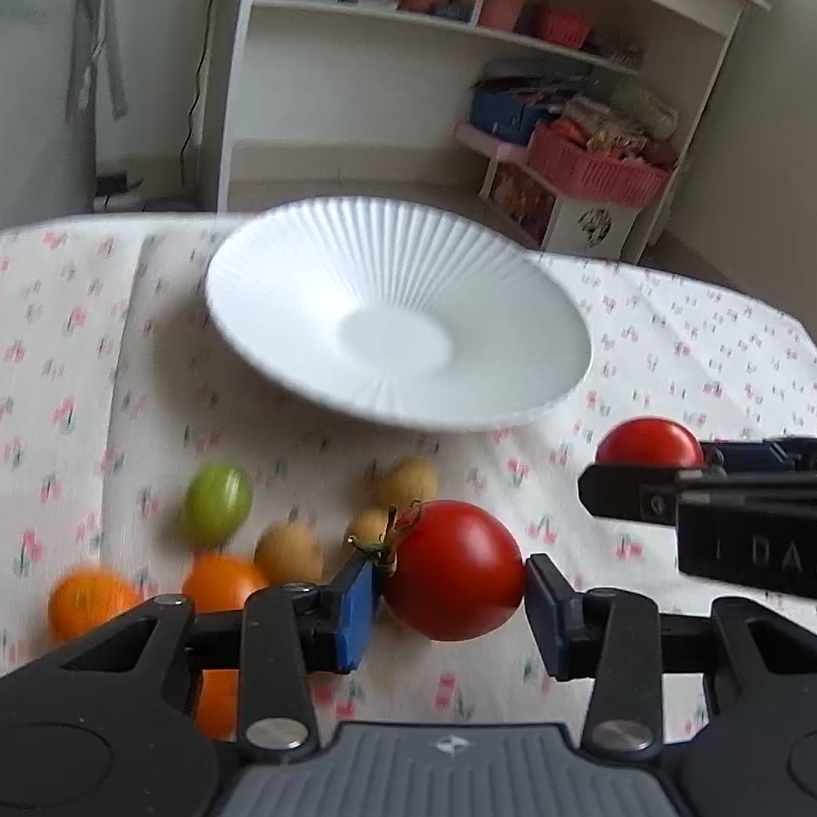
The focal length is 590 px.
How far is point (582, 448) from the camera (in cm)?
32.1
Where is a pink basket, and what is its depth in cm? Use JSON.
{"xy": [585, 176], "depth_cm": 111.2}
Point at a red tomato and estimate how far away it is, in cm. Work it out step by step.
Pixel: (458, 581)
Edge pixels: (438, 639), (478, 508)
Size in the image = √((478 − 438)² + (639 − 508)²) = 137 px
Real size ≈ 3.5 cm
Distance = focal length × real size ÷ size in the image = 590 × 3.5 ÷ 137 = 15.1 cm
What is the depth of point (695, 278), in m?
1.286
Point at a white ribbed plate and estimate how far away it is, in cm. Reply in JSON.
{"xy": [388, 311], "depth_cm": 35.1}
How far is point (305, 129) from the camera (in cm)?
119.9
